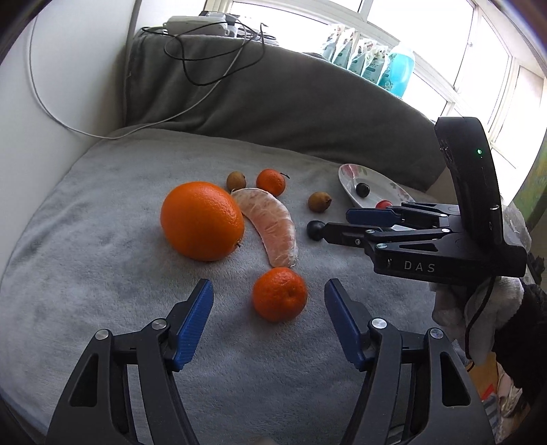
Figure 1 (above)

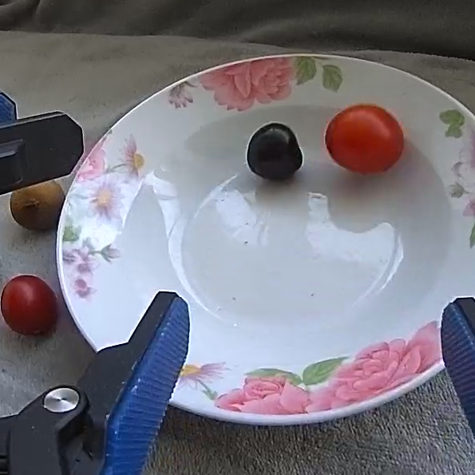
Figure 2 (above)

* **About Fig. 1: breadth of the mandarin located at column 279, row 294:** 41 millimetres
